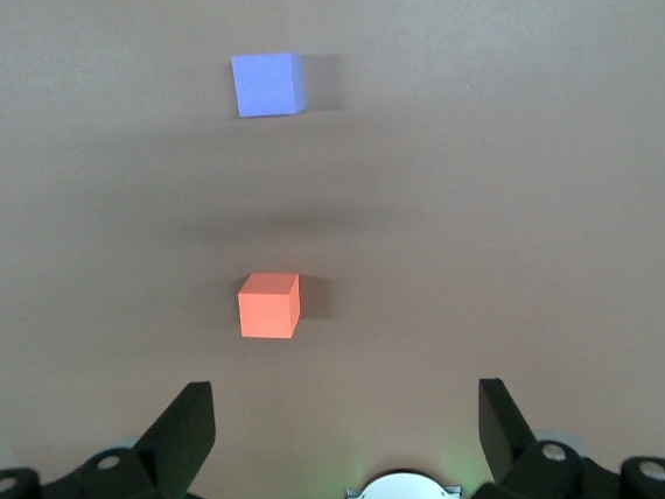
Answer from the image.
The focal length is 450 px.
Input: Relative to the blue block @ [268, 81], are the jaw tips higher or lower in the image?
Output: Lower.
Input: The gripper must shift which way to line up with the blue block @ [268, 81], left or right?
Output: Left.
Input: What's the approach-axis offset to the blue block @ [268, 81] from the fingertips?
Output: 30.8 cm.
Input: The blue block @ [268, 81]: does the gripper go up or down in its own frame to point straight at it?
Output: Up.
